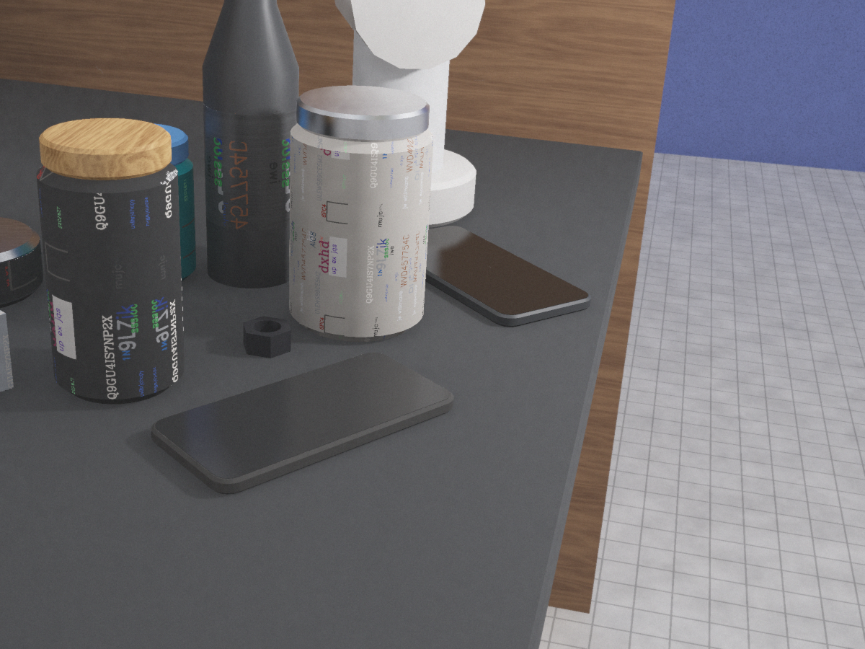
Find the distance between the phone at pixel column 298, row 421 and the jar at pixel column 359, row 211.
13.4 centimetres
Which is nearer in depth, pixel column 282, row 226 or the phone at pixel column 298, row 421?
The phone at pixel column 298, row 421
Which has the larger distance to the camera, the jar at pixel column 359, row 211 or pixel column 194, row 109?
Pixel column 194, row 109
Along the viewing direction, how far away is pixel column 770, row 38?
323.8 centimetres
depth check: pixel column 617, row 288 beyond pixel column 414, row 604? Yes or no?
Yes
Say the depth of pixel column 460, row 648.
43.5 centimetres
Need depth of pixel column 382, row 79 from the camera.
84.5 centimetres
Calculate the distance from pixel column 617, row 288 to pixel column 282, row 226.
58.2 centimetres
